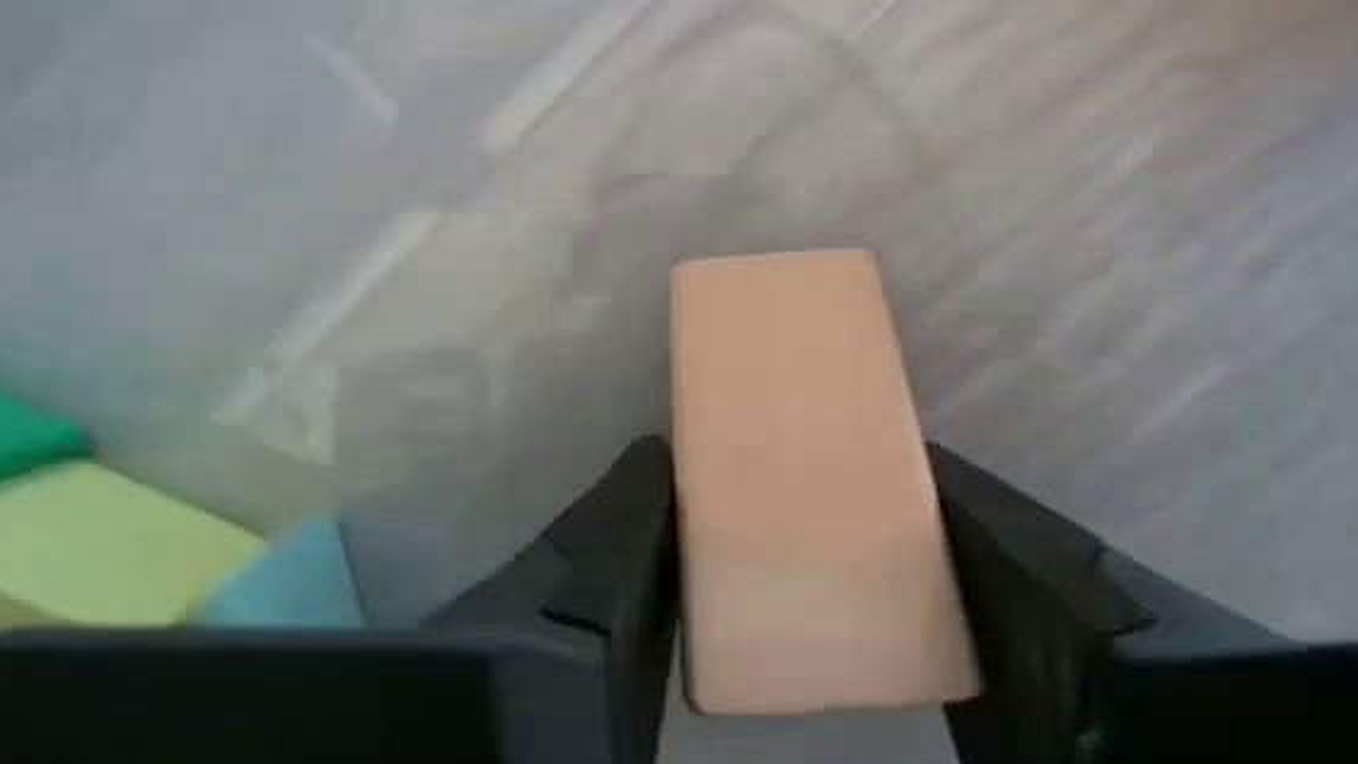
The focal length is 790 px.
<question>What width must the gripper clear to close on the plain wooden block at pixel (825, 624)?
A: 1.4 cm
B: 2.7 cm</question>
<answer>B</answer>
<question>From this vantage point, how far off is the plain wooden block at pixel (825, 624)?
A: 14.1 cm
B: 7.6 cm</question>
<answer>B</answer>
